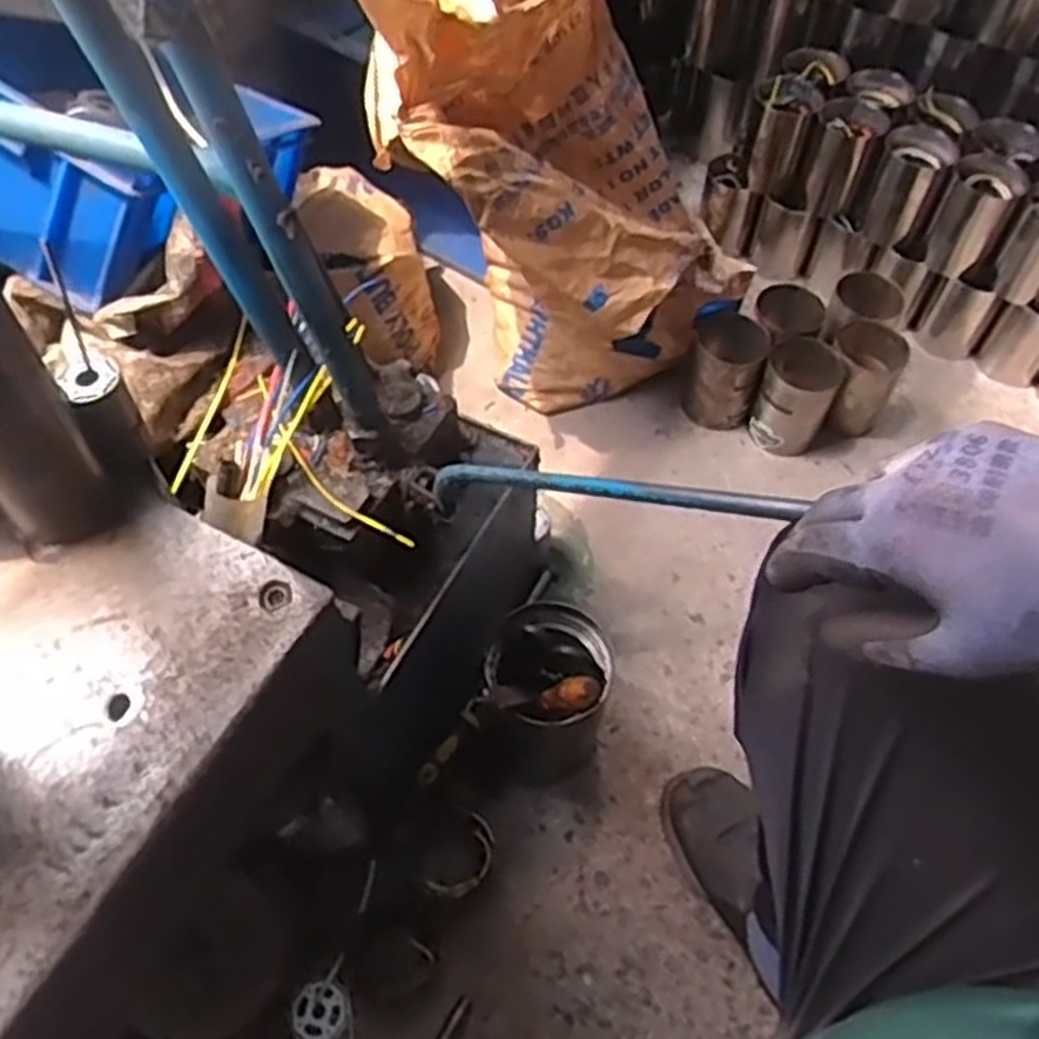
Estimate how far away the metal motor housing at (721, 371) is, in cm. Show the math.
Endpoints: (738, 312), (715, 430)
Actual size ≈ 15.8 cm
Apparent size = √((738 − 715)² + (430 − 312)²) = 120 px
Focal length ≈ 900 px
Depth = focal length × actual size / apparent size = 900 × 15.8 / 120 = 118.5 cm
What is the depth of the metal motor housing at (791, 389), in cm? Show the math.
Endpoints: (818, 338), (767, 453)
Actual size ≈ 16.1 cm
Apparent size = √((818 − 767)² + (453 − 338)²) = 126 px
Depth = focal length × actual size / apparent size = 900 × 16.1 / 126 = 115.0 cm
